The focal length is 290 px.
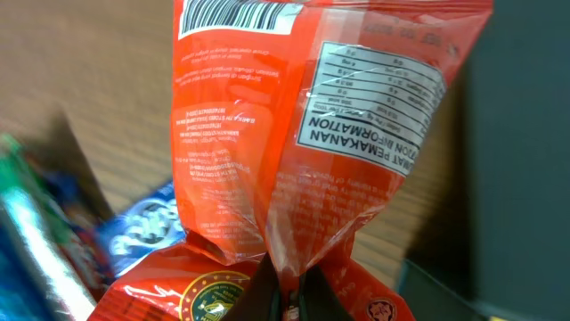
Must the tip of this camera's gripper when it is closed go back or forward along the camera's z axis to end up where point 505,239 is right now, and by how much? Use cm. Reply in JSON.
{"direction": "forward", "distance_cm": 5.0}

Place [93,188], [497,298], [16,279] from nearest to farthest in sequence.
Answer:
1. [497,298]
2. [16,279]
3. [93,188]

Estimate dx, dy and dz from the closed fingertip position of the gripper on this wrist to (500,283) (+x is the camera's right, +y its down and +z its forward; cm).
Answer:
(10.1, 2.4, 3.9)

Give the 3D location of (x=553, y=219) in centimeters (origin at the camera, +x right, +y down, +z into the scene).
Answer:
(14.4, 3.2, 15.5)

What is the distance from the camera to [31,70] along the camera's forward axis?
209 mm

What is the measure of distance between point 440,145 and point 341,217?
173 millimetres

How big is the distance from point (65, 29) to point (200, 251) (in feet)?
0.71

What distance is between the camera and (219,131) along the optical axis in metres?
0.09

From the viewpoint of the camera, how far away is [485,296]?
131 mm

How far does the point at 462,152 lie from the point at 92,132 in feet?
0.89

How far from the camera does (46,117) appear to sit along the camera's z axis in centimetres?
20.8

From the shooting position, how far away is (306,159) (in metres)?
0.07

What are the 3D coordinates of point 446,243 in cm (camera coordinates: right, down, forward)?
(11.7, 6.1, 21.1)

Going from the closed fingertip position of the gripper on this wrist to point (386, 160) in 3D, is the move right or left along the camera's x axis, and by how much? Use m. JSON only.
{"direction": "right", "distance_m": 0.026}

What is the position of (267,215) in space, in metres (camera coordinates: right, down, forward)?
(-0.005, 0.014, 0.076)

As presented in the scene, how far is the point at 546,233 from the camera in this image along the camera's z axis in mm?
151

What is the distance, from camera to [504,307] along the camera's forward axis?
13.0 cm

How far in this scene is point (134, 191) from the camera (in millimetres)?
209

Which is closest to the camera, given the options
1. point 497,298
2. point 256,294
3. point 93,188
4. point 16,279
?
point 256,294

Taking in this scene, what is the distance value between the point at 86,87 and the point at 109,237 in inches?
4.30

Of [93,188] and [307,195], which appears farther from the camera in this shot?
[93,188]

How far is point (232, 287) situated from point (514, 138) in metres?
0.19

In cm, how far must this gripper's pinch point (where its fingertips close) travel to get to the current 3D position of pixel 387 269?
14.4

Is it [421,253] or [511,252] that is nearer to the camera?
[511,252]

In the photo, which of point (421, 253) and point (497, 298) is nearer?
point (497, 298)

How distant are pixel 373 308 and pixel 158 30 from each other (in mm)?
222

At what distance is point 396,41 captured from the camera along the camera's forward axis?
7.7 cm
